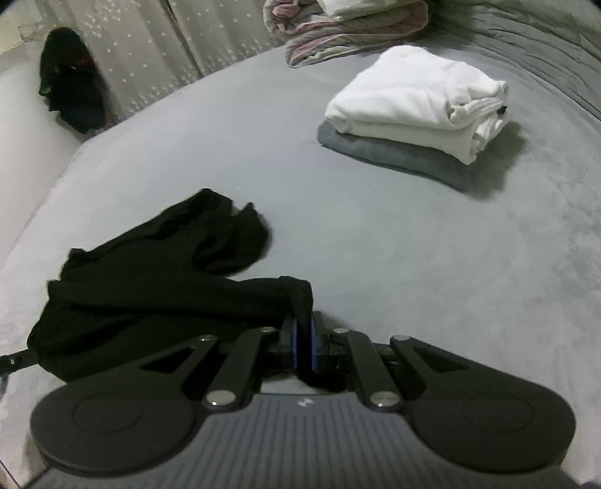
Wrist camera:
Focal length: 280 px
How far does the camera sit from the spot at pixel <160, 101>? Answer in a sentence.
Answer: The distance between the lens and the spot at pixel <160, 101> is 114 cm.
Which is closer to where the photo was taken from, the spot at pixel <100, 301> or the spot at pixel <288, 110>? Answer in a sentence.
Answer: Measured from the camera, the closer of the spot at pixel <100, 301> and the spot at pixel <288, 110> is the spot at pixel <100, 301>.
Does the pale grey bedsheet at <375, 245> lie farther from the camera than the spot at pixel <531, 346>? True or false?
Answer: True.
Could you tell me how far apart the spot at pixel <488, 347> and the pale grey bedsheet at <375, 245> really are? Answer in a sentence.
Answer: A straight line from the spot at pixel <488, 347> to the pale grey bedsheet at <375, 245> would be 12 cm long.
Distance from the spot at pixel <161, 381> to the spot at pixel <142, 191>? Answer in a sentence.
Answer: In the real scene, the spot at pixel <142, 191> and the spot at pixel <161, 381> are separated by 48 cm, point to point.
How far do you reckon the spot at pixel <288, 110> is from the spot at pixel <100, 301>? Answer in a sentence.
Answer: In the real scene, the spot at pixel <288, 110> and the spot at pixel <100, 301> are separated by 42 cm, point to point.
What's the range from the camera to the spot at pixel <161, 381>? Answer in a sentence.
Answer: The distance between the lens and the spot at pixel <161, 381> is 6 cm.
